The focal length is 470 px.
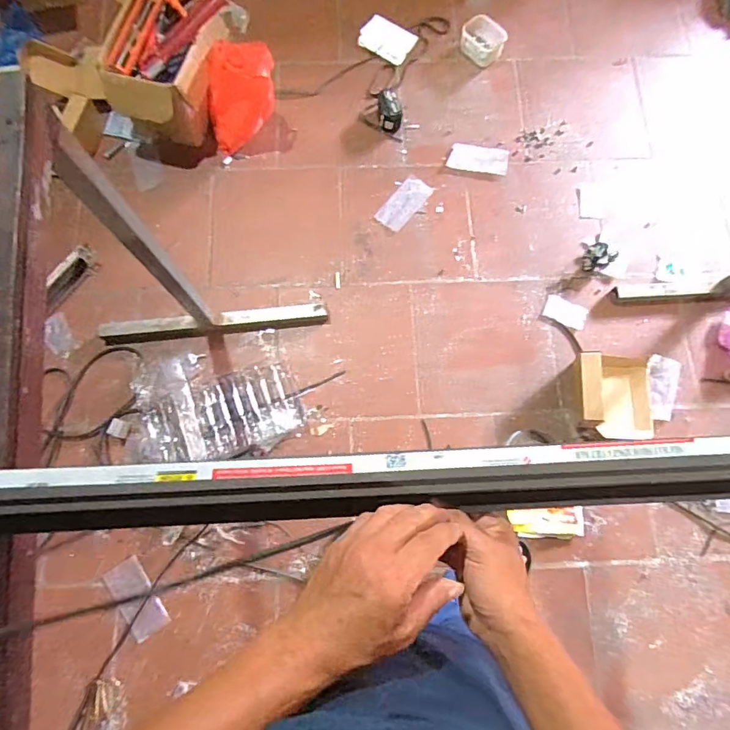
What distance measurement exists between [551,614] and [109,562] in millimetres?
1131

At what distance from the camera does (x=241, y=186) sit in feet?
4.879

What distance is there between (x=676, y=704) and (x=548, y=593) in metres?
0.414

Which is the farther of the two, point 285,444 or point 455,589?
point 285,444

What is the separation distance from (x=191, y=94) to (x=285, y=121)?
29.4 cm

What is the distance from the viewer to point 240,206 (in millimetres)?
1475

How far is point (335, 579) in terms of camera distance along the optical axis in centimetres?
35.2

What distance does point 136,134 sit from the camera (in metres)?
1.503

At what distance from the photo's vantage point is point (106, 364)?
4.362ft

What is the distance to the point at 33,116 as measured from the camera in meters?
0.569

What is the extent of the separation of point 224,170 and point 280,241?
0.978 feet

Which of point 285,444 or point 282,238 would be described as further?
point 282,238

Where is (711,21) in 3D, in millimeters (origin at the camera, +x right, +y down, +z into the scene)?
(1180, -1172, 1603)

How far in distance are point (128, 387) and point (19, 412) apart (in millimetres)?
881

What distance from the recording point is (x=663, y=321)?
1.391 meters

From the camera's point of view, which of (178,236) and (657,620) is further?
(178,236)

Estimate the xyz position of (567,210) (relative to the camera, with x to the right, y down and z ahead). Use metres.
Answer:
(0.630, -0.482, 1.468)

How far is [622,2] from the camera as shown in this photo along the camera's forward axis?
1656 millimetres

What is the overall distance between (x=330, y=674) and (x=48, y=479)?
0.929ft

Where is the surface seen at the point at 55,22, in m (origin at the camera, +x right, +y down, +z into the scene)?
(-1.033, -1.141, 1.569)

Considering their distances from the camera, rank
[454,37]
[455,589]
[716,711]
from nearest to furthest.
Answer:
[455,589]
[716,711]
[454,37]

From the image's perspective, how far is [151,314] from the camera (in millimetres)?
1455

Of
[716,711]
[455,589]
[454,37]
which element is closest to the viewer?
[455,589]
